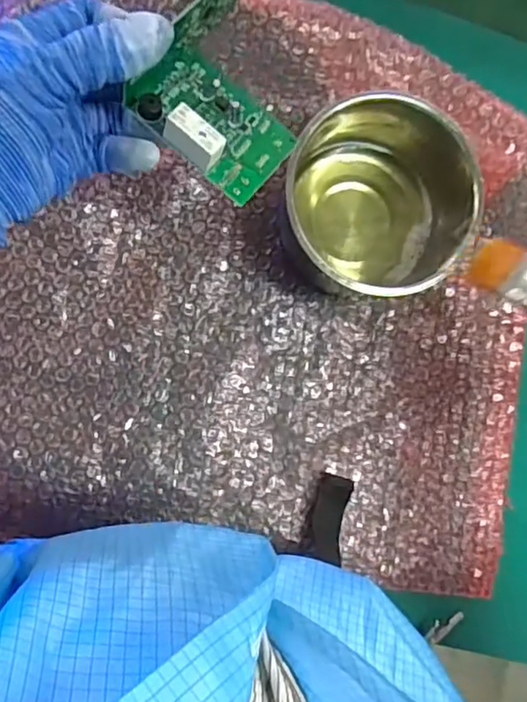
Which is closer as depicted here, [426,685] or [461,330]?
[426,685]

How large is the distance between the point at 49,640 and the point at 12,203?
0.197m

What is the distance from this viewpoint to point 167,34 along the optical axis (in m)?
0.273

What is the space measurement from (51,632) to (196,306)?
25.7 cm

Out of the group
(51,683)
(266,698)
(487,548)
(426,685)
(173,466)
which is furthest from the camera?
(487,548)

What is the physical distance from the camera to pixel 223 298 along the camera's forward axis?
415 mm

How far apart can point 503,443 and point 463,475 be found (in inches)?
1.54

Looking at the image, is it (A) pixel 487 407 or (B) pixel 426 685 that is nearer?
(B) pixel 426 685

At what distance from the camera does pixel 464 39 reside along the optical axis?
0.495 metres

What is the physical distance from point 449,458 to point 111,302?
10.65 inches

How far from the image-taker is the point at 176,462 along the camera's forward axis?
0.395 m

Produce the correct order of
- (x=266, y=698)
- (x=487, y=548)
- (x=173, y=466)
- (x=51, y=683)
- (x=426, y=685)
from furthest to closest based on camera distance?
(x=487, y=548) > (x=173, y=466) > (x=426, y=685) > (x=266, y=698) > (x=51, y=683)

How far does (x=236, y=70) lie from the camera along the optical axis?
16.38 inches

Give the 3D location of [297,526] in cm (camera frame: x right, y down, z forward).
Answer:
(2.4, 12.6, 40.8)

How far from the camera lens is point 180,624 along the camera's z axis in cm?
20.6

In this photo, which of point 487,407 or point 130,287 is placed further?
point 487,407

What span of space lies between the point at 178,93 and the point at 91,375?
0.614ft

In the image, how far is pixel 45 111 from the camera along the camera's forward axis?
25.8 cm

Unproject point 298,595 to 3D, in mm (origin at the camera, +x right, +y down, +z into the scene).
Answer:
(20, 138, 319)

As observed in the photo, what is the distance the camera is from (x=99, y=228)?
0.396m

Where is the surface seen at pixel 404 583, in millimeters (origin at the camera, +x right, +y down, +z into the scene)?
(101, 170, 421)

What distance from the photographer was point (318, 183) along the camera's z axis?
1.404ft

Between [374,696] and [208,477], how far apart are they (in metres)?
0.197
